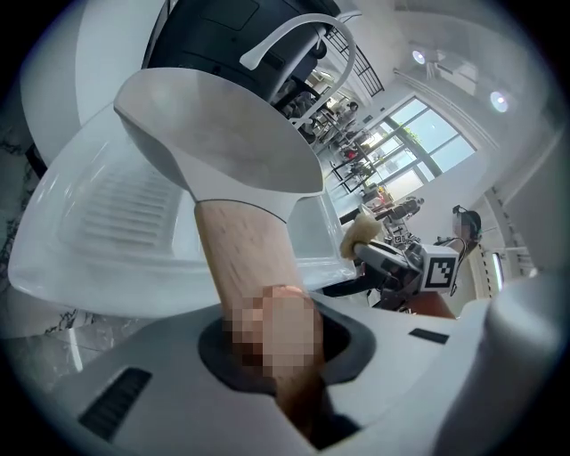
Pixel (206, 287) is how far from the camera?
Approximately 15.2 centimetres.
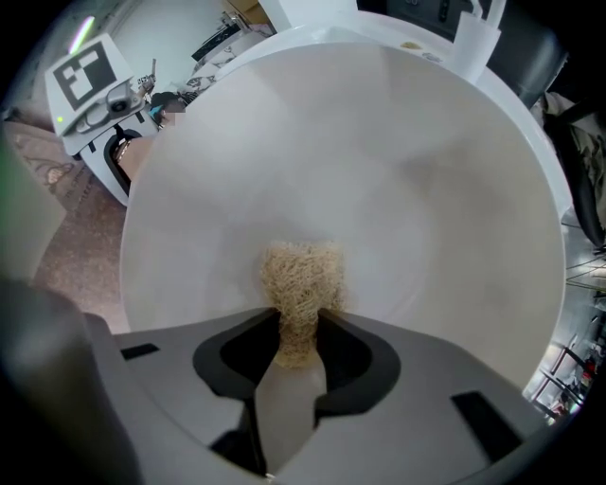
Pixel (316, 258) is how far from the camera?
Approximately 9.7 centimetres.
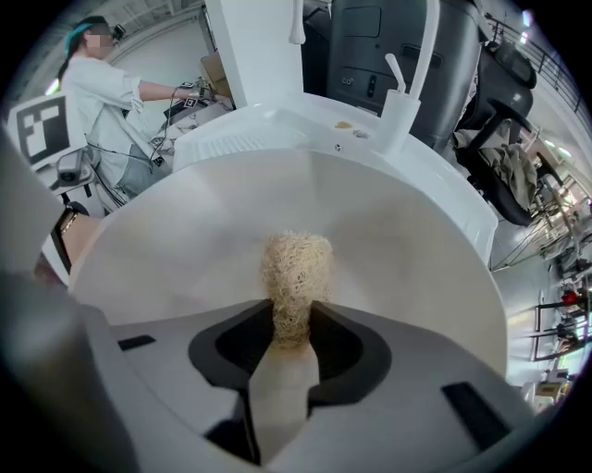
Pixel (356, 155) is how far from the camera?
Approximately 26.0 centimetres.
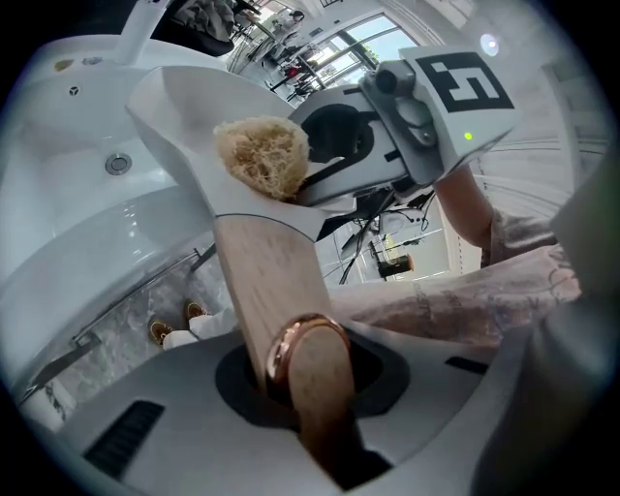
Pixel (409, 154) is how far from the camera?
Approximately 8.3 centimetres.
